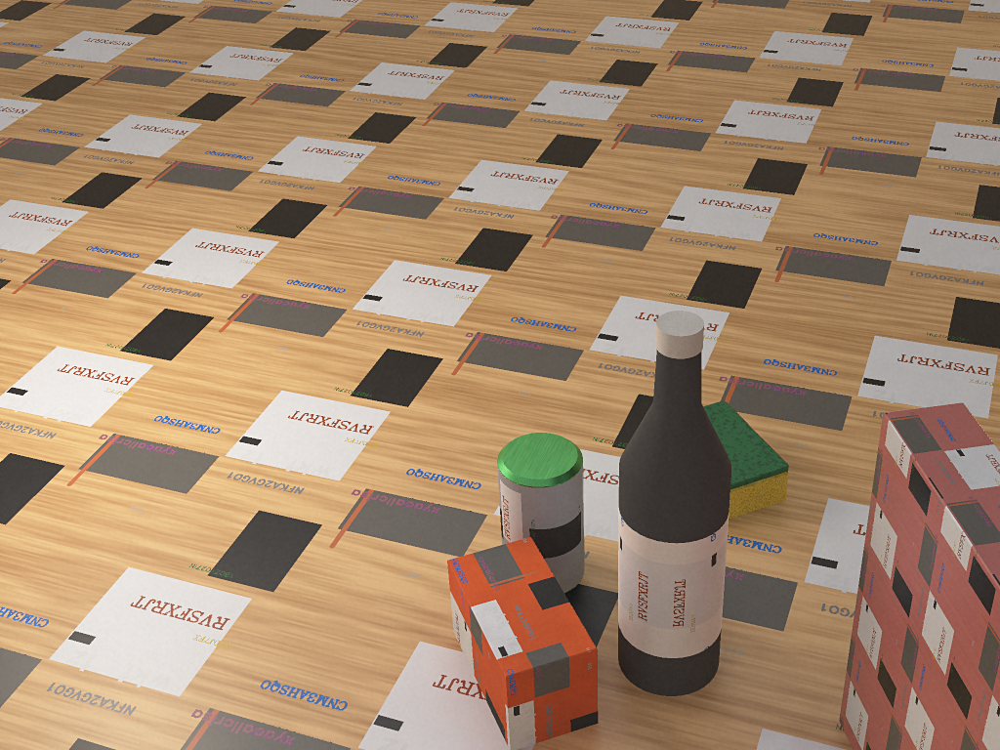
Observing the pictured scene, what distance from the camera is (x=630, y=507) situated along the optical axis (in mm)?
917

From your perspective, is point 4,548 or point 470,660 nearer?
point 470,660

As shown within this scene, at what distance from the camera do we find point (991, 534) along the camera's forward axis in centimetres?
72.3

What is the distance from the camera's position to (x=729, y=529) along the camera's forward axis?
1.145 metres

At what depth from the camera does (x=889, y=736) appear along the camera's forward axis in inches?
34.45

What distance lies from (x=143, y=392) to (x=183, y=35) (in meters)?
1.001

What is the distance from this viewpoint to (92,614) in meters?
1.096

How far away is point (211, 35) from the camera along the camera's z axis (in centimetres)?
216.3

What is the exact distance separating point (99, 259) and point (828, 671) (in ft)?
3.203

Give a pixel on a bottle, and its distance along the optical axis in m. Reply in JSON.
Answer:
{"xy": [673, 525], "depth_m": 0.904}

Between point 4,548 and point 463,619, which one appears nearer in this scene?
point 463,619

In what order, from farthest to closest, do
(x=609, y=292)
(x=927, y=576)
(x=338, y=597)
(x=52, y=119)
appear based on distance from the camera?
(x=52, y=119) > (x=609, y=292) > (x=338, y=597) > (x=927, y=576)

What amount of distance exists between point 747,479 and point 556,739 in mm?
293

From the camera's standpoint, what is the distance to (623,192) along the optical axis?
165.6 cm

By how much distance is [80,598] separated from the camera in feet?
3.650

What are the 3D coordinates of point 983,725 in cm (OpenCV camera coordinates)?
(26.0, 18.8, 73.0)

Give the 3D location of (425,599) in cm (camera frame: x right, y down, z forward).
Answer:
(-6.0, 18.0, 109.3)

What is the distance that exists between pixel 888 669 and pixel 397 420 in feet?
1.871
